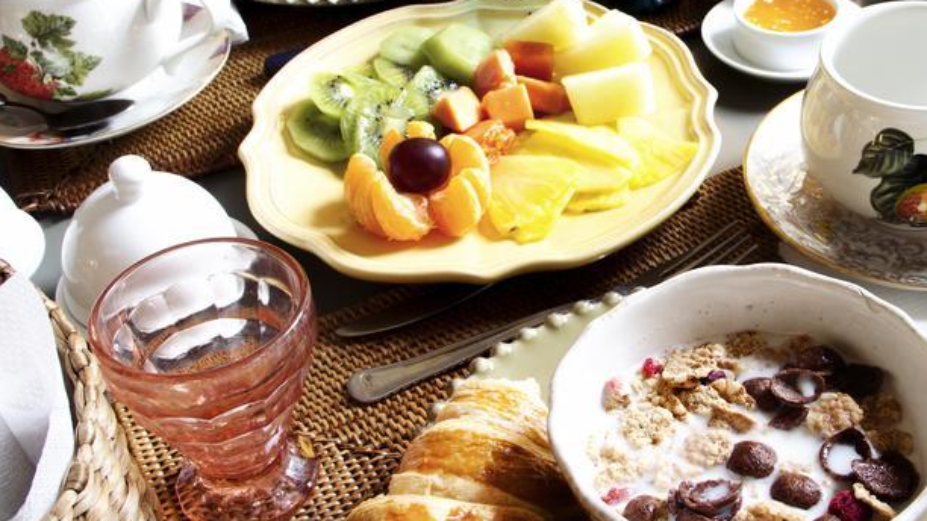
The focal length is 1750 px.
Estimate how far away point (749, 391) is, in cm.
63.0
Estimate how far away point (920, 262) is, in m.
0.744
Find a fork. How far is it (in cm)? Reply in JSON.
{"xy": [486, 341], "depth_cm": 72.7}
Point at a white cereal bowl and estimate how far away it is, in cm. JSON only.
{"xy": [771, 315], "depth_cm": 64.8}
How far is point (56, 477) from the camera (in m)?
0.552
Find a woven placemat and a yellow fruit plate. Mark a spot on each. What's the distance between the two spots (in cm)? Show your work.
Woven placemat: at (296, 29), depth ≈ 96.9 cm
Yellow fruit plate: at (483, 250), depth ≈ 76.4 cm
Offset in the image plane ≈ 16.5 cm
Depth offset = 96.9 - 76.4 = 20.5 cm
Distance = √(offset in the image plane² + depth offset²) = √(16.5² + 20.5²) = 26.3 cm
